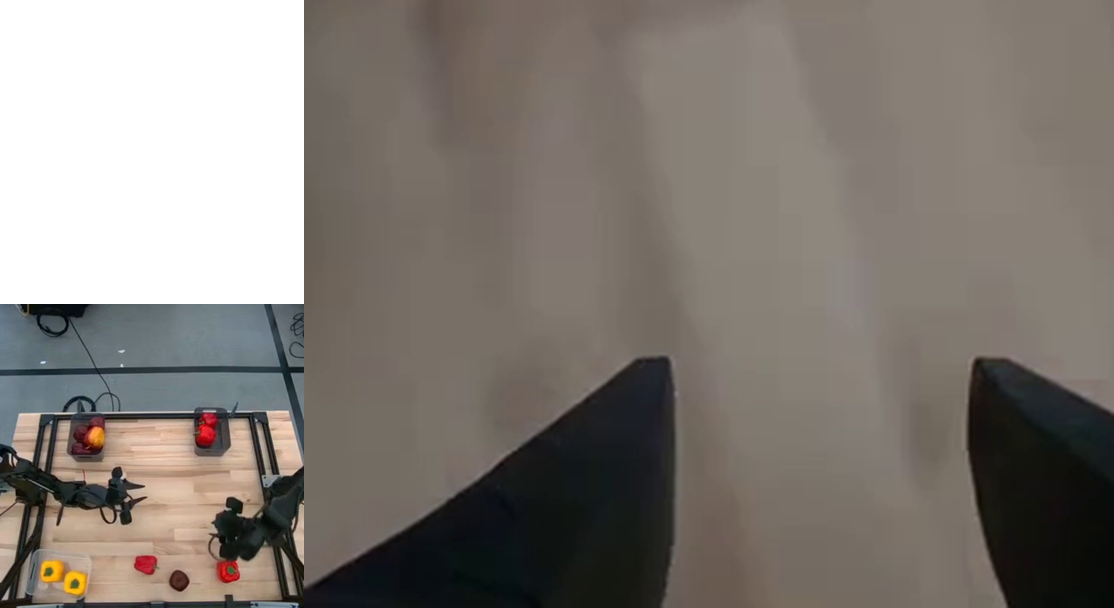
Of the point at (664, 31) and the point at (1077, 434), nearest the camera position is the point at (1077, 434).
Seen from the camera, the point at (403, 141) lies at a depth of 24 cm.
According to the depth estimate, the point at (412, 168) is 24 cm from the camera.
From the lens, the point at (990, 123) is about 23 cm away.
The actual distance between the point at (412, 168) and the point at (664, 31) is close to 7 cm.
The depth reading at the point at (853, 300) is 23 cm.
